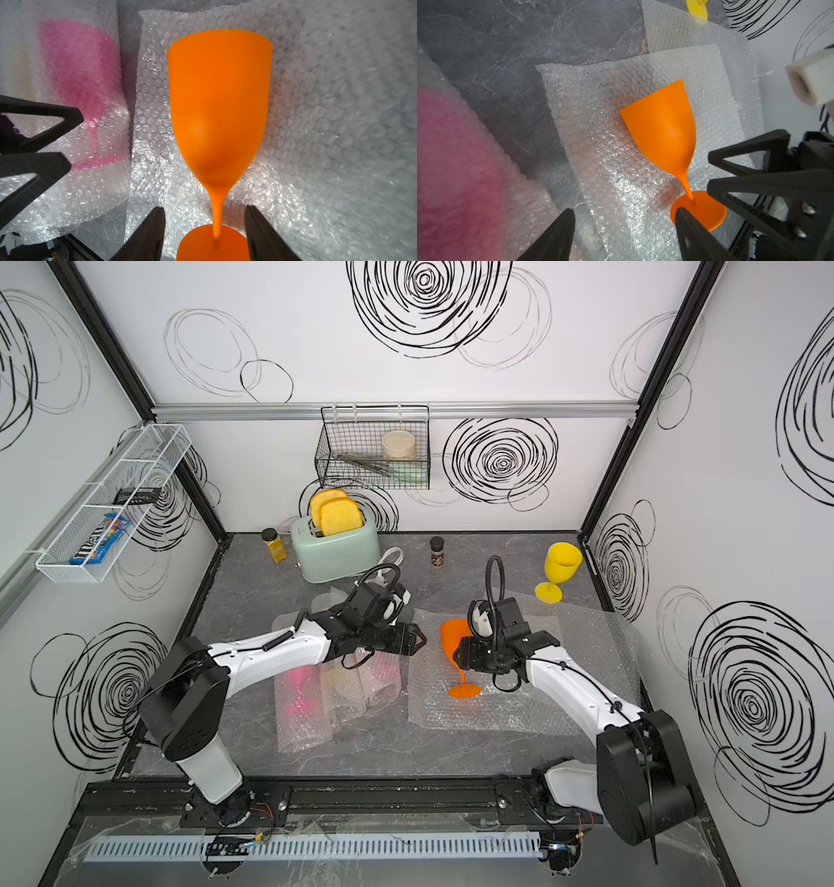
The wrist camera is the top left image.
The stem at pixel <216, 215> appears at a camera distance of 11.1 centimetres.
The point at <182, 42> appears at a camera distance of 8.9 centimetres.
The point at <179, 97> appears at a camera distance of 9.7 centimetres.
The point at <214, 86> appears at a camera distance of 8.4 centimetres.
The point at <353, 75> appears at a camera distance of 11.4 centimetres.
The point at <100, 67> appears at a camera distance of 19.2 centimetres.
